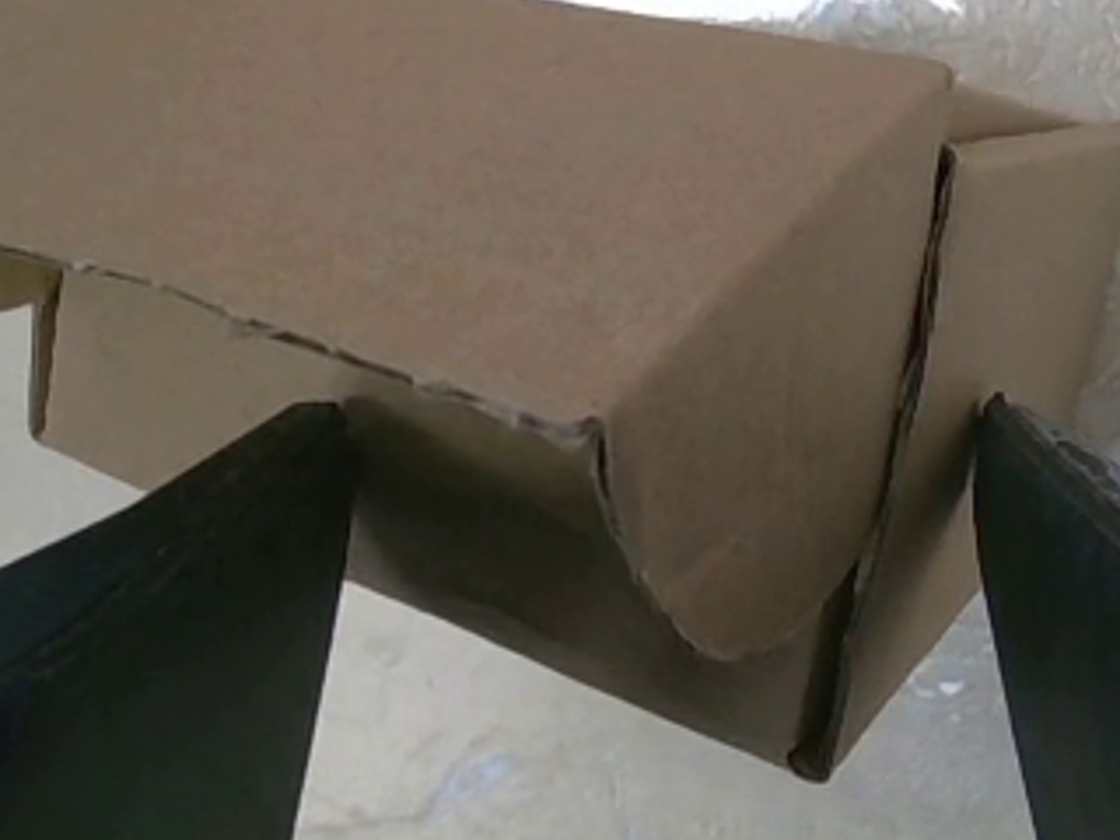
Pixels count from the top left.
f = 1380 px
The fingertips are 0.085m off the floor.
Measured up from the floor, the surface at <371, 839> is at 0.000m.
